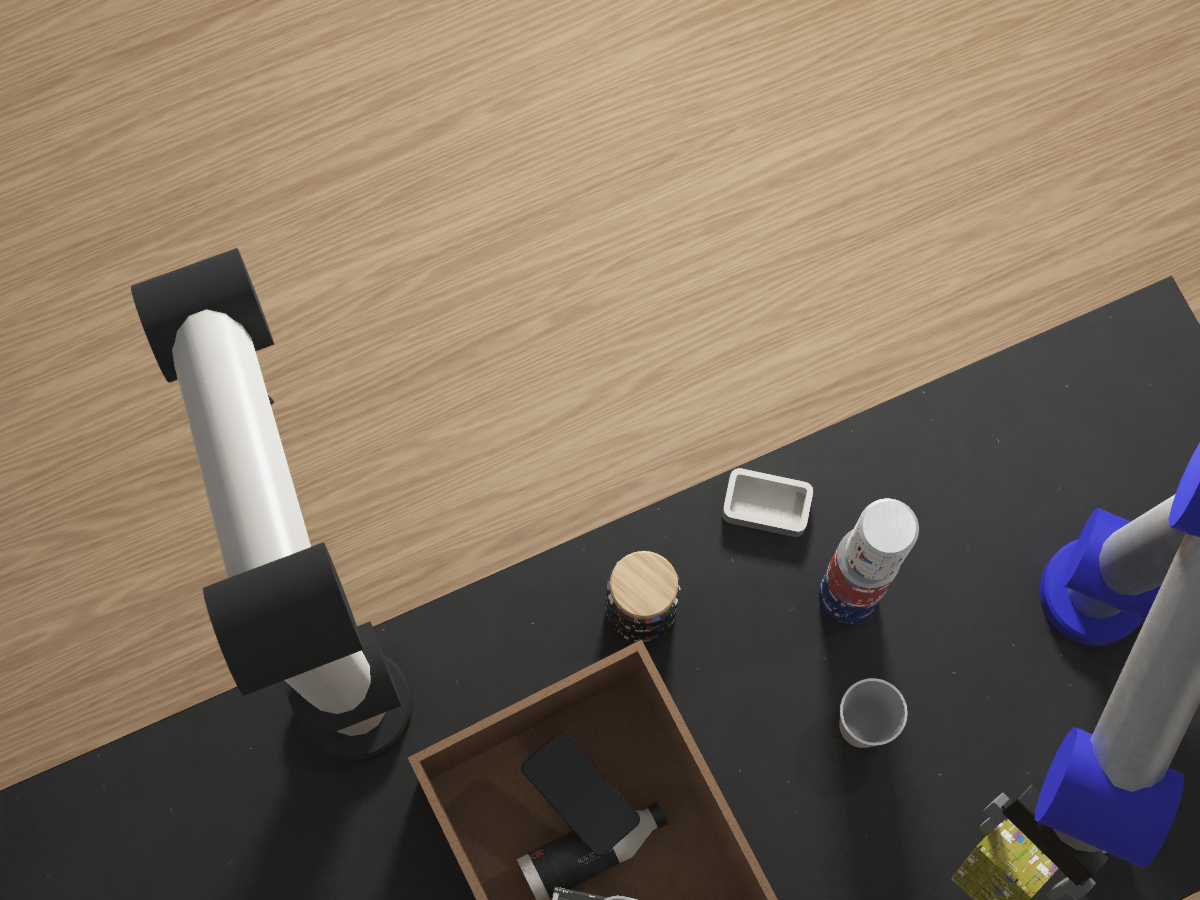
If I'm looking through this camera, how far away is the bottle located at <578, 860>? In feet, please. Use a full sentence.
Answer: The image puts the bottle located at <578, 860> at a depth of 7.8 feet.
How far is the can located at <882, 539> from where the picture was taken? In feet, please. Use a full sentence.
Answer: From where the picture was taken, the can located at <882, 539> is about 7.2 feet away.
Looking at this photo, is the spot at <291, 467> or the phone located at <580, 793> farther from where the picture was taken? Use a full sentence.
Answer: Seen from the camera, of the spot at <291, 467> and the phone located at <580, 793> the further one is the spot at <291, 467>.
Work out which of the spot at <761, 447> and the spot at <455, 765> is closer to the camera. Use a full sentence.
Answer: Of the spot at <761, 447> and the spot at <455, 765>, the lower depth value goes to the spot at <455, 765>.
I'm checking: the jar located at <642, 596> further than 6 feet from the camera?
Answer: Yes
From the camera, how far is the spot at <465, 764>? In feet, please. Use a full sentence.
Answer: From where the picture was taken, the spot at <465, 764> is about 8.1 feet away.
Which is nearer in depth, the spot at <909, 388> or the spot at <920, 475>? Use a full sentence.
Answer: Weighing the spot at <909, 388> against the spot at <920, 475> for camera distance, the nearer is the spot at <920, 475>.
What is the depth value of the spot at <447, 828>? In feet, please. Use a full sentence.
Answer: The camera is separated from the spot at <447, 828> by 7.5 feet.
